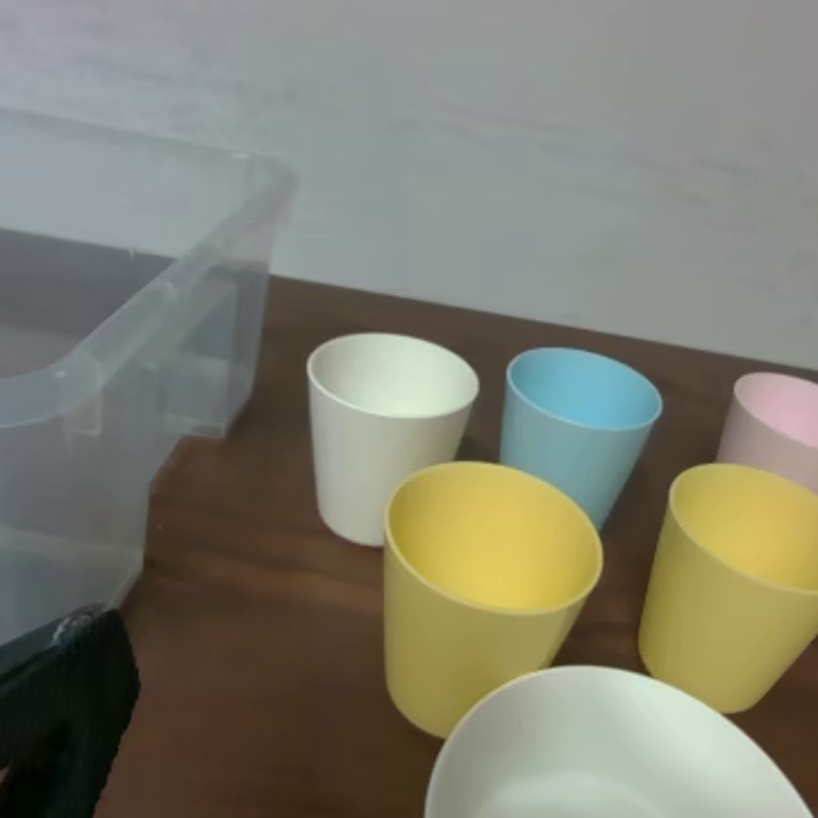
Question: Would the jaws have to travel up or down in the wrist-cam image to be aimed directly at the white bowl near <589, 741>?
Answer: Down

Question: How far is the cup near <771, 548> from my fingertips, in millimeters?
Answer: About 259mm

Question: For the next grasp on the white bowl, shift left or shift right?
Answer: Right

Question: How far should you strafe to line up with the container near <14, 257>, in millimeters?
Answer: Left 258mm

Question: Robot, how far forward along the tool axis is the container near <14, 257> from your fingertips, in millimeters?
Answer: About 330mm

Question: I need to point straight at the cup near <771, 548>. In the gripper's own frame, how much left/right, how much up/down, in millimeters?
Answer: Right 127mm, down 117mm

